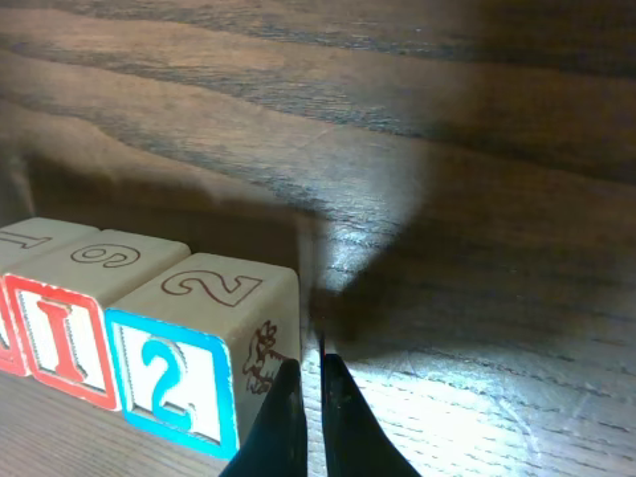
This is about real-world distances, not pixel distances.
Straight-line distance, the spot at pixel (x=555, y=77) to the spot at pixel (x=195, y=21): 2.7 inches.
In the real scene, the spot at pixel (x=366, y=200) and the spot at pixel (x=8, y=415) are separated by 7.5 inches, point to point.
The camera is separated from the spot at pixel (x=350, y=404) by 2.8 inches.
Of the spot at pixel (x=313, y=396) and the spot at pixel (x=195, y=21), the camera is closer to the spot at pixel (x=195, y=21).
